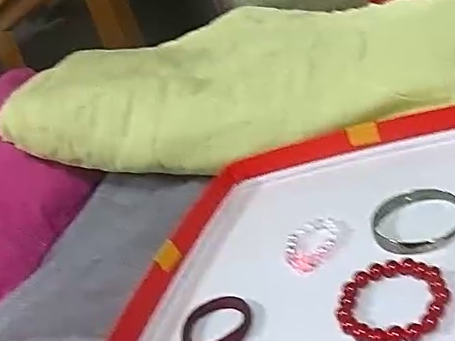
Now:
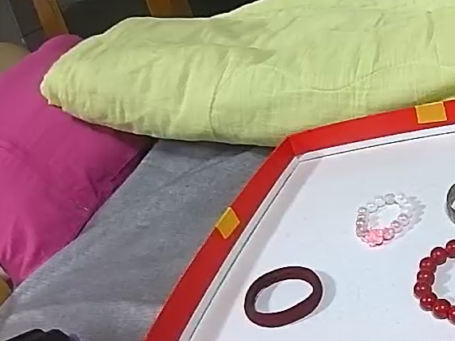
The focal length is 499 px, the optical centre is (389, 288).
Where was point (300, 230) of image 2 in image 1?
[235, 259]
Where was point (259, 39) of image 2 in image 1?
[200, 67]
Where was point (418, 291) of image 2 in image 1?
[340, 316]
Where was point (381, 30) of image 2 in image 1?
[316, 53]
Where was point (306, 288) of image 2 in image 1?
[238, 317]
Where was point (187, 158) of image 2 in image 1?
[137, 190]
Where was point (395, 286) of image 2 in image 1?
[319, 311]
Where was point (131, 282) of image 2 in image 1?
[83, 317]
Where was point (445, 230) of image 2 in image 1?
[370, 253]
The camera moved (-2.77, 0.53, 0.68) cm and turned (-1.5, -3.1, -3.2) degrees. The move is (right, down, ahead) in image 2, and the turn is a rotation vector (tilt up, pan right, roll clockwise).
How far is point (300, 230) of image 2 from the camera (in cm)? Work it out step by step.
Match in image 1: (235, 259)
Lens distortion: too large to triangulate
Depth ≈ 35.5 cm
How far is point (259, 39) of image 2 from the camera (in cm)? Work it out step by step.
Match in image 1: (200, 67)
Lens distortion: too large to triangulate
Depth ≈ 52.0 cm
